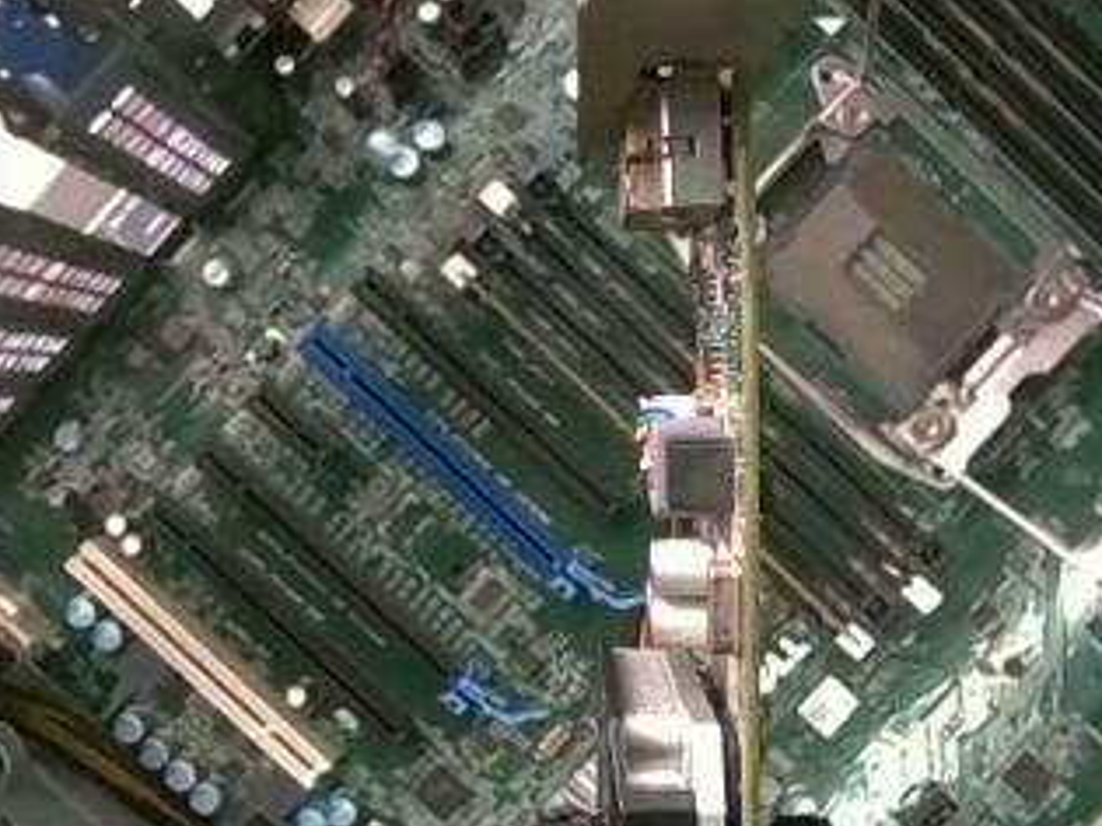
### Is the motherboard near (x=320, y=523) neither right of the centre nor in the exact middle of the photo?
yes

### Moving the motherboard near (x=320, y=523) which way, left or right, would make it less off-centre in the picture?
right

